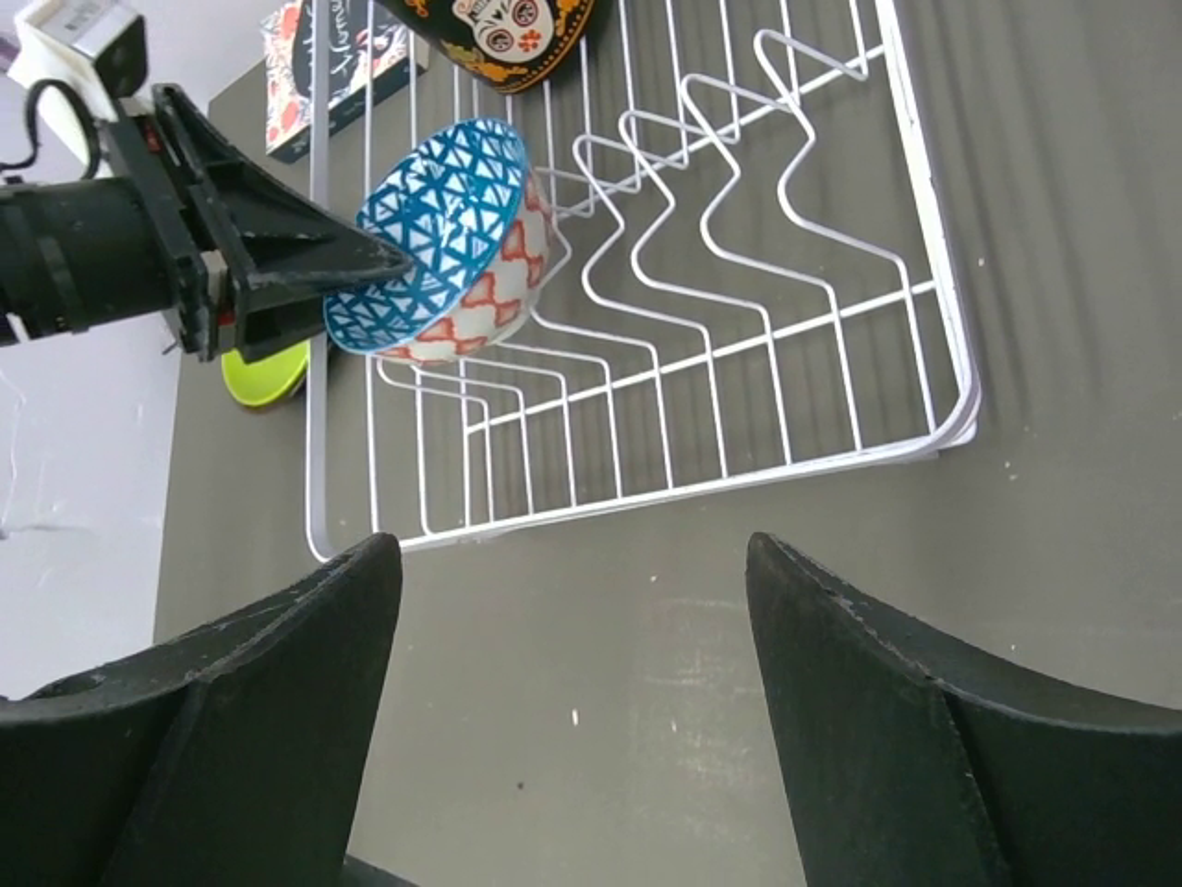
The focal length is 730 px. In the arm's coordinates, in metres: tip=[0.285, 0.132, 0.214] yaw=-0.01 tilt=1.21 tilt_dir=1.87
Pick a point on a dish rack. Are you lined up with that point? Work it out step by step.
Dish rack: at (748, 318)
Spot straight below the gripper: (873, 585)
Gap right in the image ≈ -0.046 m
Gap up in the image ≈ 0.128 m
Image right, in the arm's axes = (cos(yaw), sin(yaw)) = (cos(-0.01), sin(-0.01)) = (1.000, -0.010)
Image up, in the arm's axes = (-sin(yaw), cos(yaw)) = (0.010, 1.000)
Move = gap right · image right + gap up · image up = -0.046 · (1.000, -0.010) + 0.128 · (0.010, 1.000) = (-0.045, 0.128) m
Goal = tip + move = (0.285, 0.132) + (-0.045, 0.128) = (0.240, 0.260) m
Length of the move = √((-0.045)² + 0.128²) = 0.136 m
Lined up (within 0.02 m)? 0.136 ≥ 0.02, so no
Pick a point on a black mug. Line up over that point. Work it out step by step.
Black mug: at (510, 41)
Spot straight below the gripper: (873, 585)
Gap right in the image ≈ -0.152 m
Gap up in the image ≈ 0.301 m
Image right, in the arm's axes = (cos(yaw), sin(yaw)) = (cos(-0.01), sin(-0.01)) = (1.000, -0.010)
Image up, in the arm's axes = (-sin(yaw), cos(yaw)) = (0.010, 1.000)
Move = gap right · image right + gap up · image up = -0.152 · (1.000, -0.010) + 0.301 · (0.010, 1.000) = (-0.149, 0.303) m
Goal = tip + move = (0.285, 0.132) + (-0.149, 0.303) = (0.136, 0.435) m
Length of the move = √((-0.149)² + 0.303²) = 0.338 m
Lined up before moving (within 0.02 m)? 0.338 ≥ 0.02, so no
